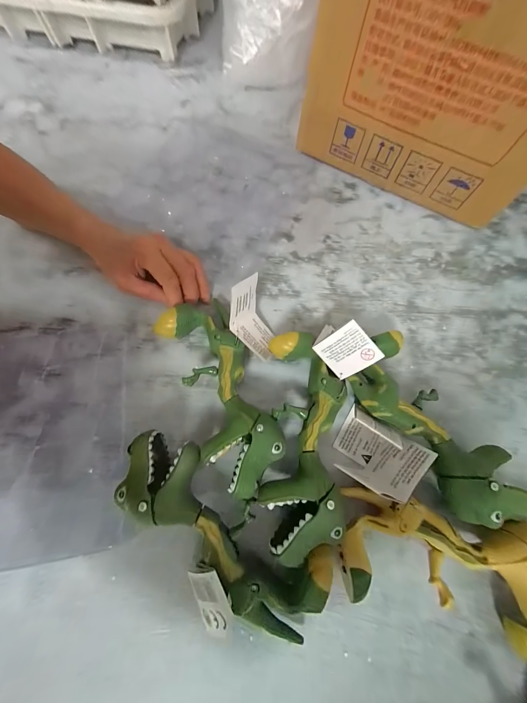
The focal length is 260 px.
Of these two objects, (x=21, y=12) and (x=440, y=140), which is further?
(x=21, y=12)

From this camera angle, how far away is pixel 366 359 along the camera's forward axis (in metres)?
0.243

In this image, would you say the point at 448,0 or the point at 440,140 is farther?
the point at 440,140

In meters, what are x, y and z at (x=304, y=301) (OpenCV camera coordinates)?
(0.051, -0.063, 0.326)

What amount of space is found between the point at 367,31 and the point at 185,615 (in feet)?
1.922

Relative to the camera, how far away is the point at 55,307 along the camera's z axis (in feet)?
1.032

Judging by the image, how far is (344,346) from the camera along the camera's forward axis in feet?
0.805

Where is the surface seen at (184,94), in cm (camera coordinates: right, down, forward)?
(-14.1, -45.8, 46.5)

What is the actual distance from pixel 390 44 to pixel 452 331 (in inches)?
12.25

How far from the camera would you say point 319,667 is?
209 mm

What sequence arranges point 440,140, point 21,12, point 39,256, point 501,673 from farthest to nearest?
point 21,12 > point 39,256 > point 440,140 > point 501,673

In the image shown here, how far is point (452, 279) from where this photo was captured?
344 millimetres

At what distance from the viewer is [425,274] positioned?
346 millimetres

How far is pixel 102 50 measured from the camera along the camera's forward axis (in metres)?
0.504

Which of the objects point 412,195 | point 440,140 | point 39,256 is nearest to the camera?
point 440,140

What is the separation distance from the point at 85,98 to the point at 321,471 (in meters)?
0.690

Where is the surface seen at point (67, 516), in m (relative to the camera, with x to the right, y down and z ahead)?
(-0.178, 0.150, 0.236)

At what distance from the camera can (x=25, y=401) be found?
27.5cm

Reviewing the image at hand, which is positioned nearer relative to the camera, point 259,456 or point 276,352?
point 259,456

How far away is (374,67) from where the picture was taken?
0.941 feet

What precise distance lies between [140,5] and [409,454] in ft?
2.516

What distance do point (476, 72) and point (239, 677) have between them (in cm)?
57.5

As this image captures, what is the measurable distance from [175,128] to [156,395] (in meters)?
0.440
